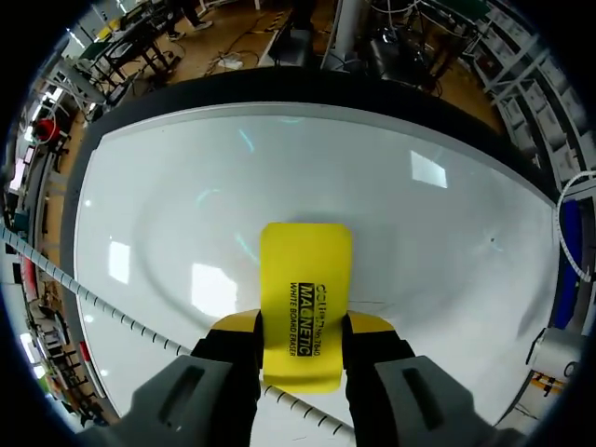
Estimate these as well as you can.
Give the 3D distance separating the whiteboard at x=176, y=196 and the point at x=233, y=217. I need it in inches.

2.2

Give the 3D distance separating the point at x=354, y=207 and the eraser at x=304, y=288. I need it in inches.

2.7

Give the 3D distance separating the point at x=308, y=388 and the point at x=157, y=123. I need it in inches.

10.5

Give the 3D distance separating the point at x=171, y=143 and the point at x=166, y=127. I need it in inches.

1.1

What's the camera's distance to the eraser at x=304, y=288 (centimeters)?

9.3

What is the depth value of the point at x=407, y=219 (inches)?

5.1

